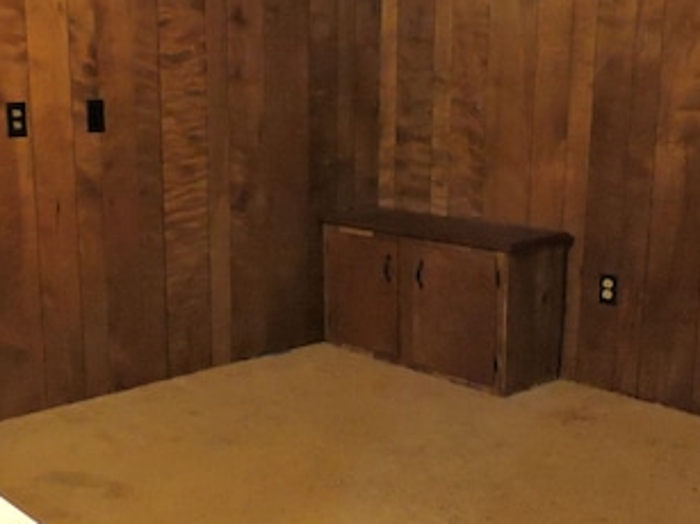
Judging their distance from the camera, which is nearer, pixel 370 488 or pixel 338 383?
pixel 370 488

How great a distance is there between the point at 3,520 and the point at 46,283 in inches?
106

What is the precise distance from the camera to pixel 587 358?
160 inches

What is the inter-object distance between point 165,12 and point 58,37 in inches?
17.1

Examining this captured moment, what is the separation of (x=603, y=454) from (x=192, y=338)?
5.29 ft

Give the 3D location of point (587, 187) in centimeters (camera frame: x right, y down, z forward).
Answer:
(85, -26, 396)

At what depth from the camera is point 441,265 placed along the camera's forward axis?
13.3 ft

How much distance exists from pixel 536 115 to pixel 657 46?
53 cm

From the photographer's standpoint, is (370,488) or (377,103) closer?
(370,488)

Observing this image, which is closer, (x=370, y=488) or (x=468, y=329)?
(x=370, y=488)

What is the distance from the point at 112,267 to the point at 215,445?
821mm

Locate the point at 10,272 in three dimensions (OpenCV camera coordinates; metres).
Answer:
(-1.14, 0.03, 3.58)

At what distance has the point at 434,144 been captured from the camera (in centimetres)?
446

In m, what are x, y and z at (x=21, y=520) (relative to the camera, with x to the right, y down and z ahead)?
(-0.33, 0.26, 1.08)

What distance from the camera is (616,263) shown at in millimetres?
3915

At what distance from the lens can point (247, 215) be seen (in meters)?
4.24

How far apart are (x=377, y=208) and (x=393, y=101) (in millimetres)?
453

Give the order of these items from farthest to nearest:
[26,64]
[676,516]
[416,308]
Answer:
[416,308] > [26,64] > [676,516]

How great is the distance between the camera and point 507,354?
3.89 m

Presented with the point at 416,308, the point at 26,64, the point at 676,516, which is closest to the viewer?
the point at 676,516

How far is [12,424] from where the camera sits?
358 cm

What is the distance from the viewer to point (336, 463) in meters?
3.28

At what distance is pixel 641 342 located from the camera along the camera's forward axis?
387 cm
